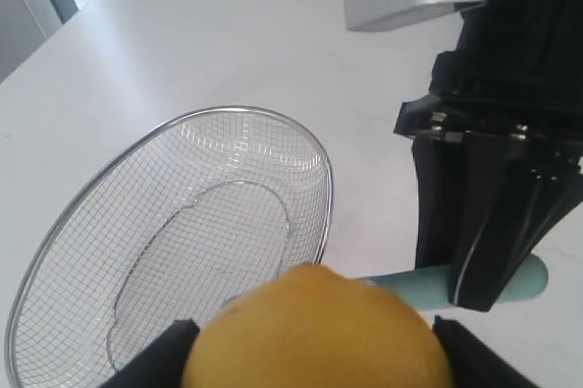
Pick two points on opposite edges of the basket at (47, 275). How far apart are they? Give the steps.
Physical size ≈ 27.6 cm
Opposite edges: (6, 330), (320, 145)
Size in pixels = √((320 - 6)² + (330 - 145)²) = 364 px
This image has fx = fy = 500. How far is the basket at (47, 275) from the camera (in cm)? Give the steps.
Depth = focal length × physical size / size in pixels = 500 × 27.6 / 364 = 37.9 cm
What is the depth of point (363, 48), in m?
0.611
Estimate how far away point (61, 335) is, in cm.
38.8
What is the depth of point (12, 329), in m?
0.355
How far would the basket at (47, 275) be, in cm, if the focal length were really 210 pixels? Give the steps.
Depth = focal length × physical size / size in pixels = 210 × 27.6 / 364 = 15.9 cm
